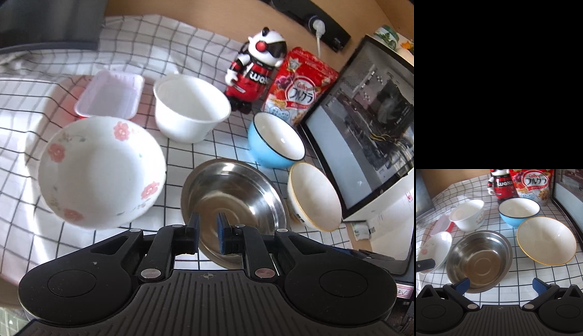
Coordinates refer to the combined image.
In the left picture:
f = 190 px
In this image, the computer case seen at (367, 124) is behind the flowered white bowl seen at (101, 170) by roughly 12cm.
In this image, the cereal bag seen at (297, 85) is behind the pink tray seen at (111, 96) by roughly 7cm.
In this image, the blue bowl seen at (277, 142) is behind the yellow-rimmed bowl seen at (313, 197) by roughly 6cm.
The steel bowl seen at (233, 197) is at a depth of 32cm.
